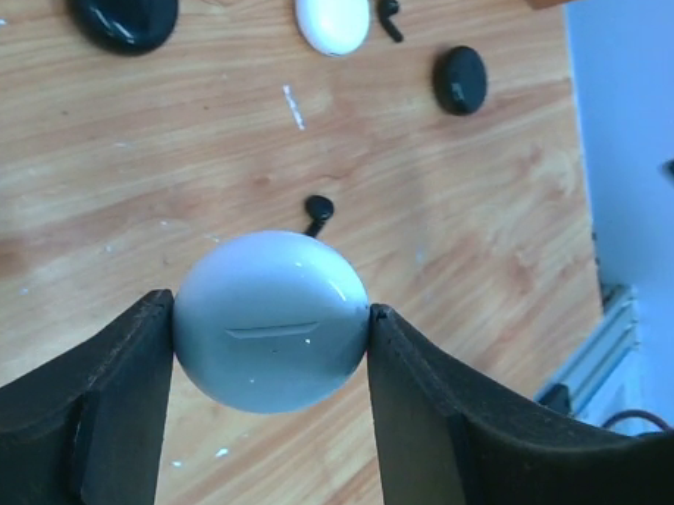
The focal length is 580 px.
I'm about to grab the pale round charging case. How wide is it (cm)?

I'd say 4.6 centimetres.

